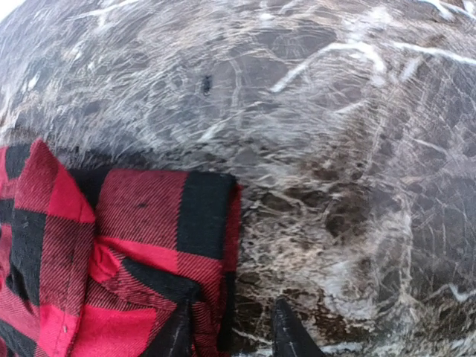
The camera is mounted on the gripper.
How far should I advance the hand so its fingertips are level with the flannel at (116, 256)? 0.6 centimeters
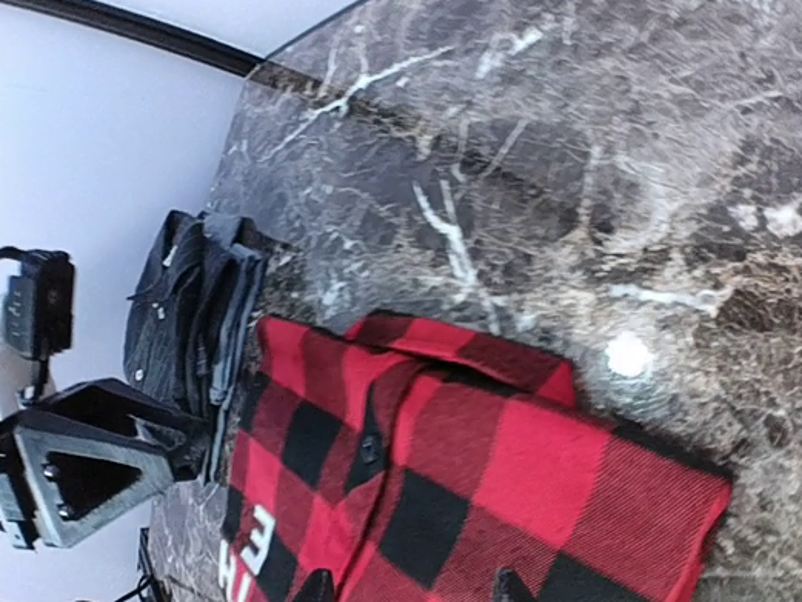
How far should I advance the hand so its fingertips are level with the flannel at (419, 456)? 9.7 centimeters
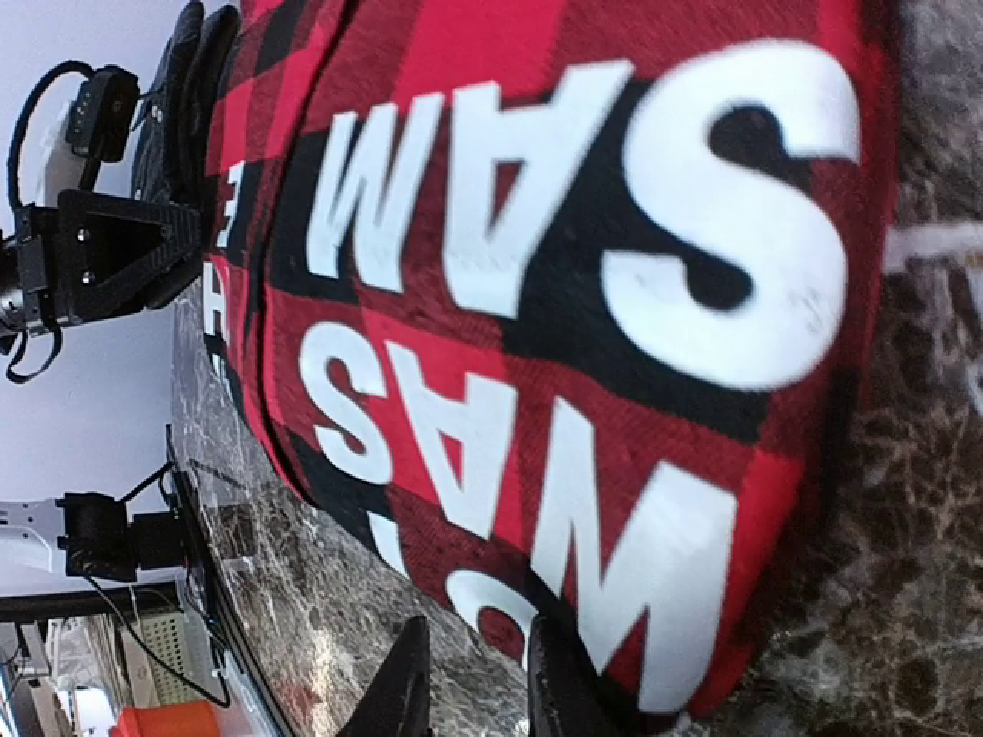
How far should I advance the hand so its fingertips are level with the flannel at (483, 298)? 1.0 centimeters
